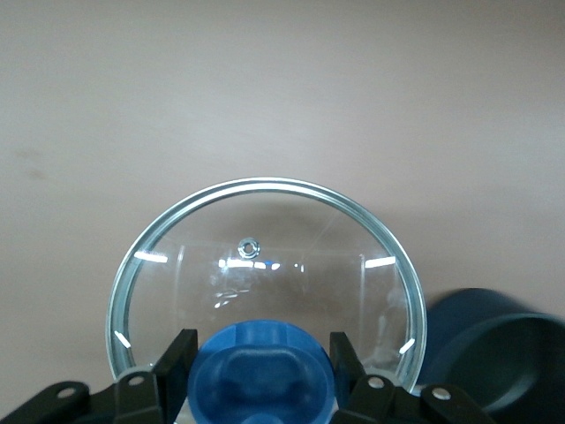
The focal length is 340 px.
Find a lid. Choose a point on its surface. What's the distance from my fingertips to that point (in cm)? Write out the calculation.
Where the fingertips would meet: pixel (263, 345), depth ≈ 16.4 cm
Lid: pixel (279, 249), depth ≈ 34.4 cm
Ahead = object depth - fingertip depth = 34.4 - 16.4 = 18.0 cm
Right of the fingertips ≈ 0.4 cm
Down from the fingertips ≈ -2.8 cm
Straight-line distance = sqrt(ahead^2 + right^2 + down^2) = sqrt(18.0^2 + 0.4^2 + (-2.8)^2) = 18.2 cm
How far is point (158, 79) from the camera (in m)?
0.340
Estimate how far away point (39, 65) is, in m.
0.337
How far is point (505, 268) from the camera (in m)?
0.373
